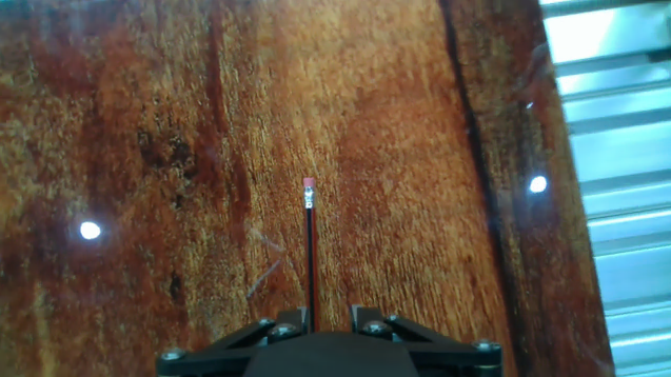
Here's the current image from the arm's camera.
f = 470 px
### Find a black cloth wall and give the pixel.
Not in the image

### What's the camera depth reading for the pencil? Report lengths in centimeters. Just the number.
31.2

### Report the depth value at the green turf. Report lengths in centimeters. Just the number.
Not visible

